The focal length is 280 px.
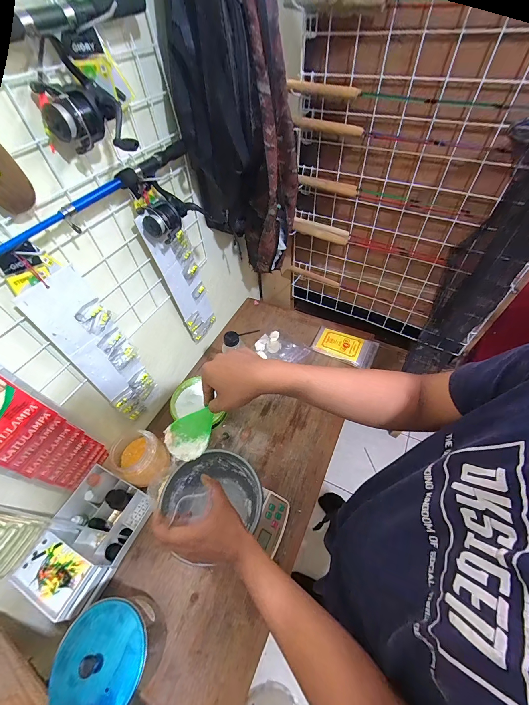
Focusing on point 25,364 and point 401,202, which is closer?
point 25,364

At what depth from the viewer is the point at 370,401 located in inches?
15.41

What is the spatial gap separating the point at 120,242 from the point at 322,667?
2.261 feet

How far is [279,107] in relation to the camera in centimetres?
57.3

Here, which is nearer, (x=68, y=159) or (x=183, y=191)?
(x=68, y=159)

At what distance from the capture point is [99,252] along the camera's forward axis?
1.652 feet

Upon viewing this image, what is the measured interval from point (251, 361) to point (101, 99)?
1.316 feet

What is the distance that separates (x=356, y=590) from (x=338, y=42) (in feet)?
2.98

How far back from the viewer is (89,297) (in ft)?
1.59

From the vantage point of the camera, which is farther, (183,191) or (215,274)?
(215,274)

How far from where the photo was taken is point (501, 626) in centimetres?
18.2

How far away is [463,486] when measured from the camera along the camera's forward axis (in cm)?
25.8

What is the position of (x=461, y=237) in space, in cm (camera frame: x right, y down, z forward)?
(46.0, -26.9, 65.8)

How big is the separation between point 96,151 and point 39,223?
157 mm

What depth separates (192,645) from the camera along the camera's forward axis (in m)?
0.53

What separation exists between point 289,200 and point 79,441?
72.3 centimetres

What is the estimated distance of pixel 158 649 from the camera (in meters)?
0.51

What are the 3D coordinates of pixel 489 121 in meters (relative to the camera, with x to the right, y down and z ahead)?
(0.403, -0.414, 0.506)

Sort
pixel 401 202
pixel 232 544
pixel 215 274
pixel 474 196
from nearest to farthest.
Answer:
pixel 232 544 < pixel 474 196 < pixel 401 202 < pixel 215 274

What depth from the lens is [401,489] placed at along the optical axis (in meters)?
0.35

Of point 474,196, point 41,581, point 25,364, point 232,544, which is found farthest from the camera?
point 474,196

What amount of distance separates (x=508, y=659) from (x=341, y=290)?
2.894 feet

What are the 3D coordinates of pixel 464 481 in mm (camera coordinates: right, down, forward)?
(185, 120, 261)
